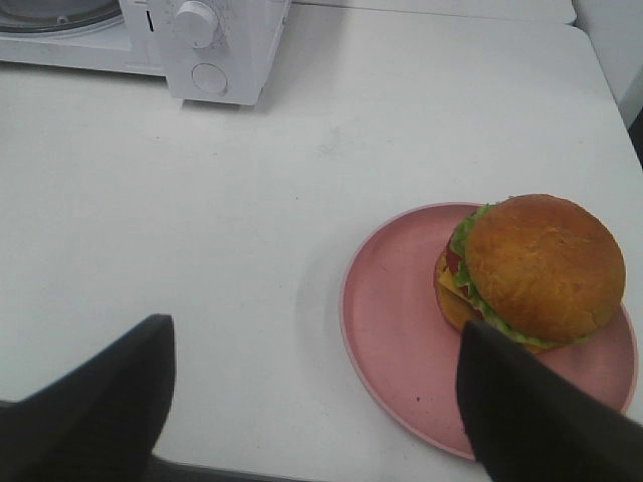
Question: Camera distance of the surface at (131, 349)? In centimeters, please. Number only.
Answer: 9.4

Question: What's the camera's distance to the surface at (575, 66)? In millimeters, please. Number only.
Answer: 611

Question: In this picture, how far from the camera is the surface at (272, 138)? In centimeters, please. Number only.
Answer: 52.0

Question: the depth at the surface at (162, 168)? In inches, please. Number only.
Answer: 19.3

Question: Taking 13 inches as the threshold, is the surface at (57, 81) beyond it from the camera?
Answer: Yes.

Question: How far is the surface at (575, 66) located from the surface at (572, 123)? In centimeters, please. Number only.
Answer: 10.9

